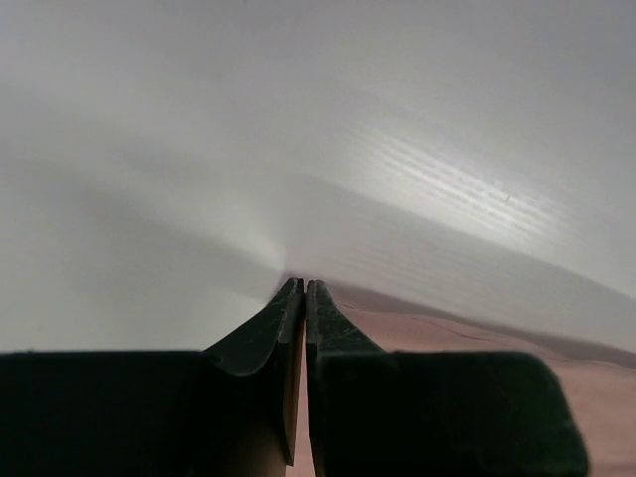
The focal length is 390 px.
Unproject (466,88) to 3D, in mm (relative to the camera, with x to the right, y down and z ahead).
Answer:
(80, -85, 213)

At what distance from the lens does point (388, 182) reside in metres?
0.218

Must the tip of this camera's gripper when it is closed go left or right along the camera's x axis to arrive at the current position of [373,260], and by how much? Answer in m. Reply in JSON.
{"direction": "right", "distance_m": 0.036}

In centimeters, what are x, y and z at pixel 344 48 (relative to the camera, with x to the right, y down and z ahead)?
(1.3, -10.4, 20.6)

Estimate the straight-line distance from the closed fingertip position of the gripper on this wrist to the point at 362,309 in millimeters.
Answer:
87

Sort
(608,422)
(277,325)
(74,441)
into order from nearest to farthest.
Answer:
1. (74,441)
2. (277,325)
3. (608,422)

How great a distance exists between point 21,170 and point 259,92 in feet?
0.436

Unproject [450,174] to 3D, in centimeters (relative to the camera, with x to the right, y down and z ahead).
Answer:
(7.4, -3.9, 22.0)

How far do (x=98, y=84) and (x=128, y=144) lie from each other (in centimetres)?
3.3

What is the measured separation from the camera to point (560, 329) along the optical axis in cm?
23.8

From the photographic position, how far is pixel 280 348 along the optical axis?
0.082 metres

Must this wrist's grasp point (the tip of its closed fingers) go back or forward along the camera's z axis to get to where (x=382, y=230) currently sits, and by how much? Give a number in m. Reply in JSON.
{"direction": "forward", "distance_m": 0.073}

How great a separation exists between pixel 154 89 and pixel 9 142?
0.080 m

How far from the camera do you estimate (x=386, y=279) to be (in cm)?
22.7

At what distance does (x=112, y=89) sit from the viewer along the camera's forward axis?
0.661ft

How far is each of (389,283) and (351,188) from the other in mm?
60

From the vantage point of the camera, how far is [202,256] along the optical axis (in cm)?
21.9

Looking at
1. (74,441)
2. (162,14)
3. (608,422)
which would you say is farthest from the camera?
(608,422)

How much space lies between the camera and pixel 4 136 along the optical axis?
20.0 cm

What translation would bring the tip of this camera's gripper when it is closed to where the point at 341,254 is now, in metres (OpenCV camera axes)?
(0.018, -0.010, 0.073)

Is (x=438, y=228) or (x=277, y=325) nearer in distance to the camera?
(x=277, y=325)

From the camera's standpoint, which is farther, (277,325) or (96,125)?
(96,125)

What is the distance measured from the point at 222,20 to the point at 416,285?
0.179m

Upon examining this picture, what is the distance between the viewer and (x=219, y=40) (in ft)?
0.661

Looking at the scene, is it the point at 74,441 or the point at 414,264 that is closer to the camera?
the point at 74,441

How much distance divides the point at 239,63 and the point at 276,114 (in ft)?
0.106

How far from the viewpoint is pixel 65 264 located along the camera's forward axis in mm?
215
